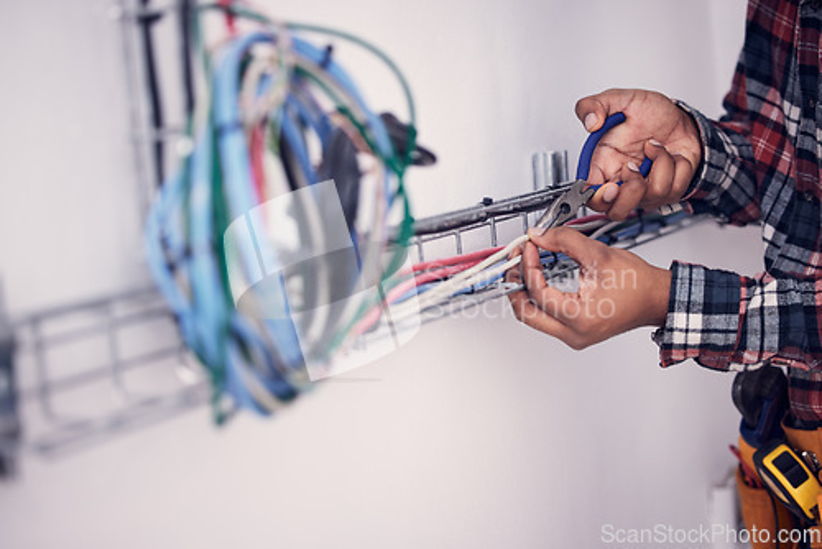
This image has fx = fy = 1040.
the shirt cuff seen at (701,318) grasp width (millimeters) = 75
true length of the pliers seen at (579,184) (millimeters) = 143
the green wire seen at (273,142) → the red wire seen at (406,288) length (millimeters) = 196
less depth (the bundle of wire seen at (495,263) vs the green wire seen at (273,142)) = green wire
